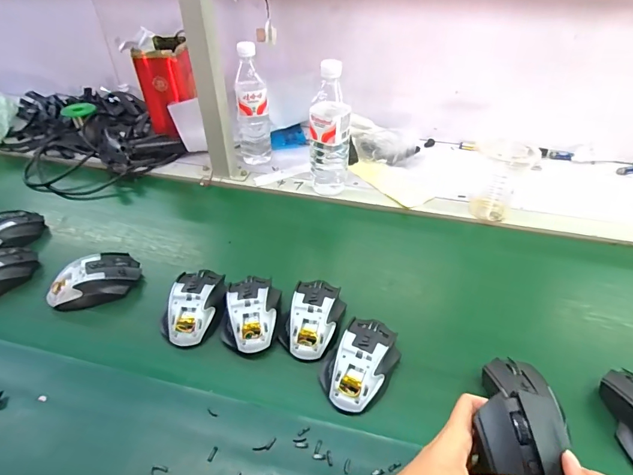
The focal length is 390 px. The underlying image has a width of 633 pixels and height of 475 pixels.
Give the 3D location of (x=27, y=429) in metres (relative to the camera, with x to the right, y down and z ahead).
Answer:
(-0.300, 0.199, 0.406)

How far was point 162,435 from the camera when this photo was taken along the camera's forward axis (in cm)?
39.5

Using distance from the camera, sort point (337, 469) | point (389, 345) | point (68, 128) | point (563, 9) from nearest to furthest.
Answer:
1. point (337, 469)
2. point (389, 345)
3. point (563, 9)
4. point (68, 128)

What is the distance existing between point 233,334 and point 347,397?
0.155 meters

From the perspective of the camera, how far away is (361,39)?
0.827 meters

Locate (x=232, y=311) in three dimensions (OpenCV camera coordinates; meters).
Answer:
(-0.103, 0.091, 0.479)

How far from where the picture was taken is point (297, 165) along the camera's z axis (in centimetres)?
82.3

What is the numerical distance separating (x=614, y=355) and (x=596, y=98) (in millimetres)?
560

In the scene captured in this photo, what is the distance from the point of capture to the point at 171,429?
1.307 feet

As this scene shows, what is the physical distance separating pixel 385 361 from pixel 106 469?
29.9 cm

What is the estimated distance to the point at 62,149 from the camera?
830 millimetres

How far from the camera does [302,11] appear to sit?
80.1 cm

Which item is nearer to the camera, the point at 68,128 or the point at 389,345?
the point at 389,345

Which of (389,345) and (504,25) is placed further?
(504,25)

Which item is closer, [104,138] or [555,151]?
[104,138]

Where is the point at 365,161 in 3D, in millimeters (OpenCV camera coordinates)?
(103, -162, 827)

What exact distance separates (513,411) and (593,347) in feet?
0.923

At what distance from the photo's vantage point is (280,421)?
400 millimetres

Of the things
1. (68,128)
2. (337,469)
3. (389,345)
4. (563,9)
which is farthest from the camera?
(68,128)

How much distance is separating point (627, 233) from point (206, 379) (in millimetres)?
700

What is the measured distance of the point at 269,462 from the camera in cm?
37.5

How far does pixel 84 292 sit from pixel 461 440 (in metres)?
0.484

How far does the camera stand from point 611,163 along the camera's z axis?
0.832 metres
